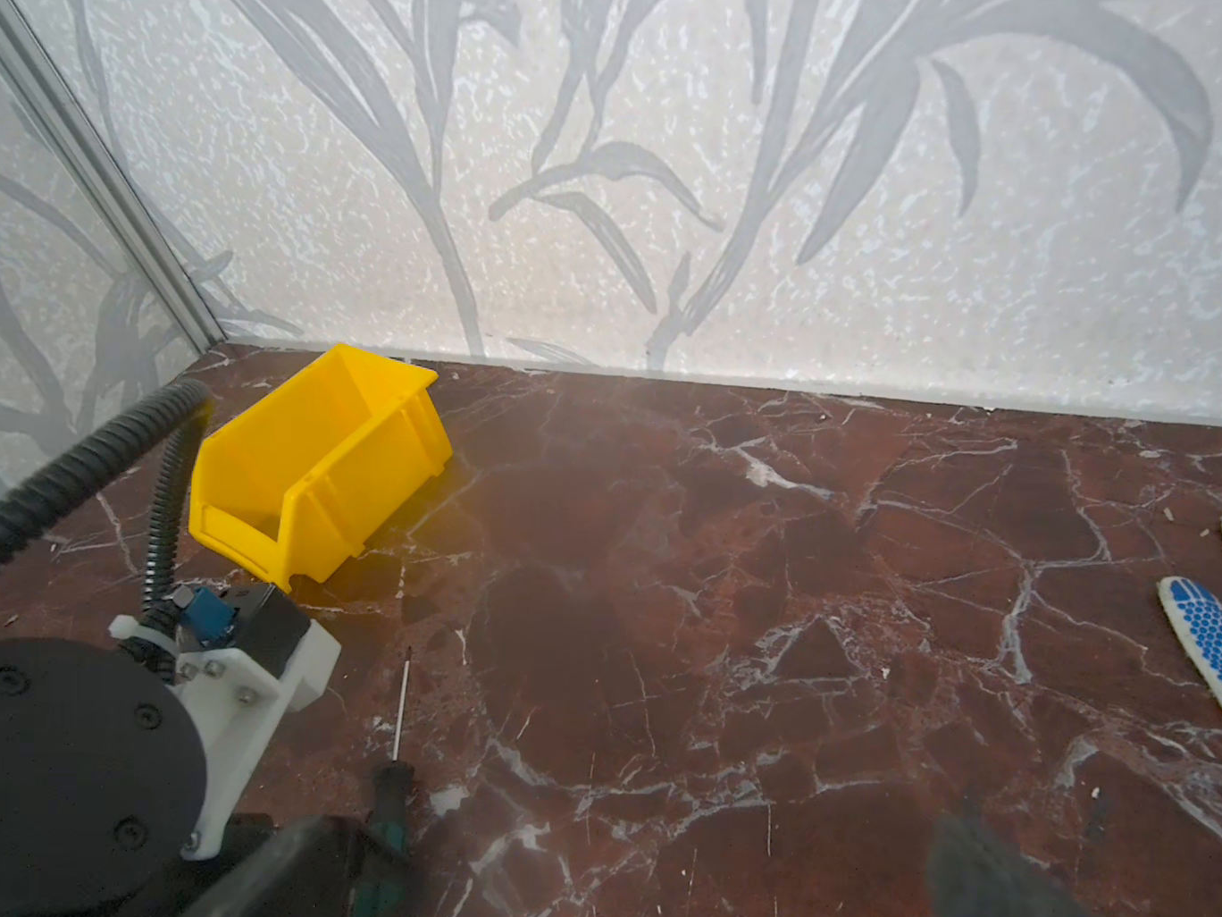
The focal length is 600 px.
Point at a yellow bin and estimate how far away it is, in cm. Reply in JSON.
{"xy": [300, 486], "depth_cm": 40.0}
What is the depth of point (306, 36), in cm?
49.4
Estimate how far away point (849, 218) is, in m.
0.456
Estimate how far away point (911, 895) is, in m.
0.271
